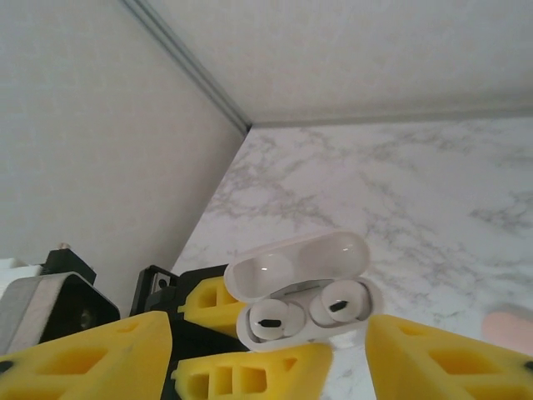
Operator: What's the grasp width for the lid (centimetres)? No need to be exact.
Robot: 2 centimeters.
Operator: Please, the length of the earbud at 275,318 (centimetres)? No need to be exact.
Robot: 2 centimeters.
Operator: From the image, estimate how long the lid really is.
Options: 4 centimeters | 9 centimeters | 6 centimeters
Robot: 6 centimeters
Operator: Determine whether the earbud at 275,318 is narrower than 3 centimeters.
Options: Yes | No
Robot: Yes
